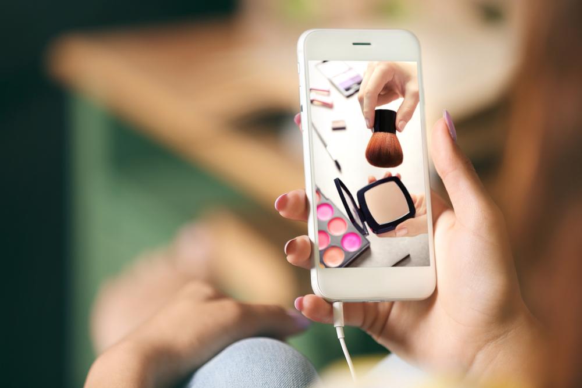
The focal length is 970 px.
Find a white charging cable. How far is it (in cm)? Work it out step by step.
Location: (341, 334)
Opposite edges: (334, 302), (354, 380)
Apparent span = sqrt((354 - 334)^2 + (380 - 302)^2) = 81 px
Physical span ≈ 4.1 cm
Distance from the camera = focal length * physical span / apparent span = 970 * 4.1 / 81 = 49.1 cm
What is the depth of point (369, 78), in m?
0.512
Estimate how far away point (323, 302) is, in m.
0.492
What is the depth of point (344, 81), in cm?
51.1
